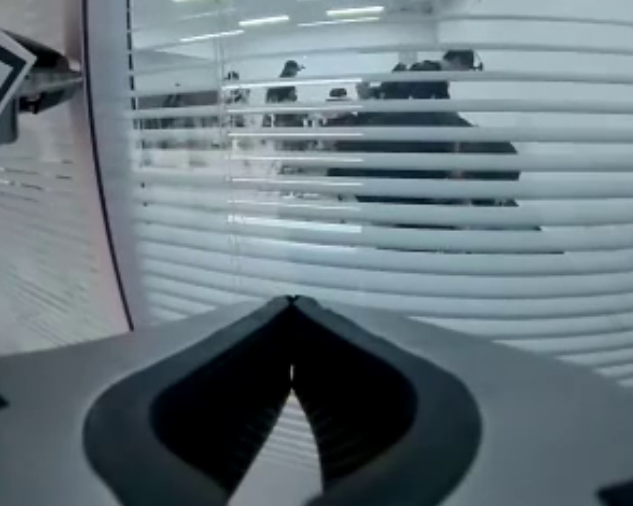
Compare the depth of the spot at pixel (115, 330) and the slats at (427, 121); which is closer to the camera?
slats at (427, 121)

Looking from the camera, how much further away is the spot at pixel (18, 199) than the spot at pixel (257, 201) in cm? A rough figure will do. Digits only.
9

need distance the slats at (427, 121) to the spot at pixel (24, 317)
Measure in cm. A rough figure will do. Digits only.
74

closer to camera: the spot at pixel (24, 317) or the spot at pixel (300, 227)?
spot at pixel (300, 227)

For this image, determine the depth of the spot at pixel (233, 164). Measure in cm. A rough figure will do. Digits only.
28

distance from the spot at pixel (257, 201) to the spot at pixel (300, 227) in cm? A rough figure will do. Digits only.
4

